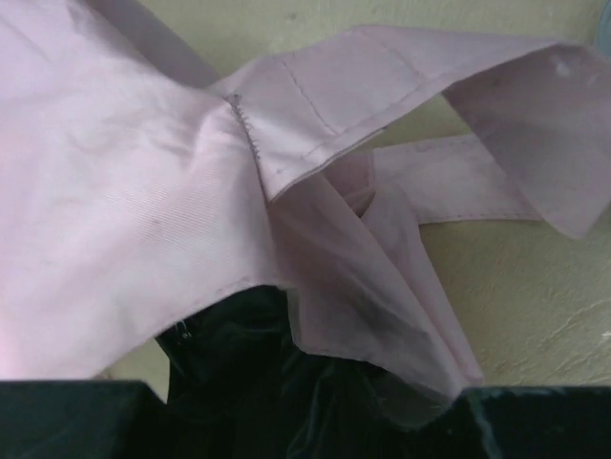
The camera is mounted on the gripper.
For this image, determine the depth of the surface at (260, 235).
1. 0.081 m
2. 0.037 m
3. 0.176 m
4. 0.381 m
1
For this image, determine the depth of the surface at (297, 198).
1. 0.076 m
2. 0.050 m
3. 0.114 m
3
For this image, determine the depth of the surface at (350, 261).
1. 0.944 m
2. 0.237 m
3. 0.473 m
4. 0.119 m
4
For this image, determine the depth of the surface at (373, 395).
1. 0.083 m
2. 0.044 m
1
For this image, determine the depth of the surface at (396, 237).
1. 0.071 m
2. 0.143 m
2
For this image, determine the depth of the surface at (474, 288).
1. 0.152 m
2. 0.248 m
1
